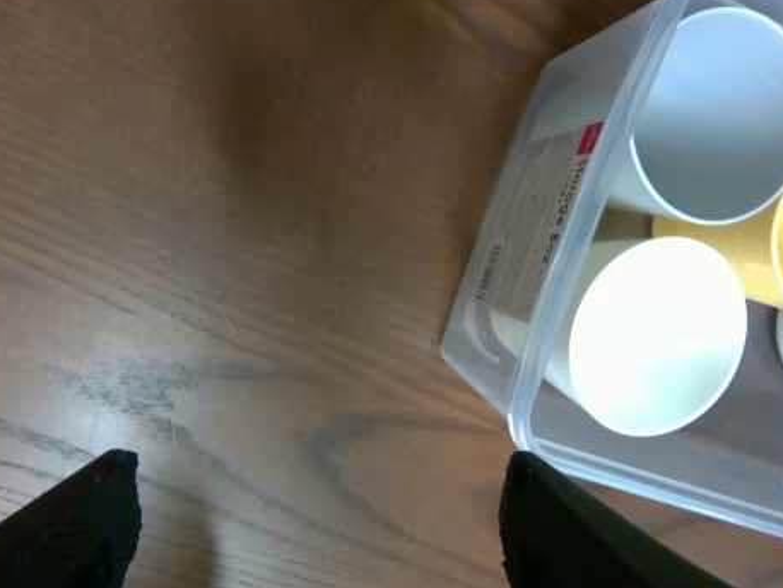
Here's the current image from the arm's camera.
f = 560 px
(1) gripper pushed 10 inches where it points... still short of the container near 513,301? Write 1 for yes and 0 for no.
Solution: 0
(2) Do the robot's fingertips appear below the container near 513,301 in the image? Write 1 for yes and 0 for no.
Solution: 1.
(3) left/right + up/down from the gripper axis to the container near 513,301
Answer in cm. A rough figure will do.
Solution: Right by 8 centimetres, down by 3 centimetres.
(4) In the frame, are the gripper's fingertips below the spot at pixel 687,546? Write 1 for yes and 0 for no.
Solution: 0.
